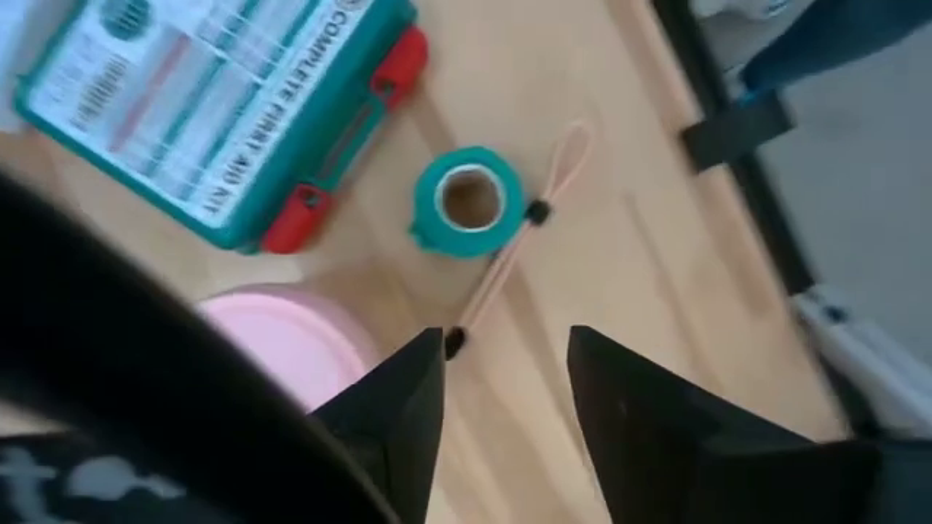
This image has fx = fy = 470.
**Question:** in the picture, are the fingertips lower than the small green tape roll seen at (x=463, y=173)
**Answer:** Yes.

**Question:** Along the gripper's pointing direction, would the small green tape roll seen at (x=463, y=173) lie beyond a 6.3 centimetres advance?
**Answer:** yes

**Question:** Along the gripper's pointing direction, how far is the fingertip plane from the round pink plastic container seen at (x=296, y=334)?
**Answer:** Still 5.5 centimetres.

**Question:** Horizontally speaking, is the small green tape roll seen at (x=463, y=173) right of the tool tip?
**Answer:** no

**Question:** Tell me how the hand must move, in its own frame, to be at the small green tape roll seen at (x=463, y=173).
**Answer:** Move 1.3 centimetres left, 2.2 centimetres up and 11.6 centimetres forward.

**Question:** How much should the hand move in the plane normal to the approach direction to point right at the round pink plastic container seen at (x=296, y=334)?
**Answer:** Shift 7.3 centimetres left and 2.6 centimetres down.

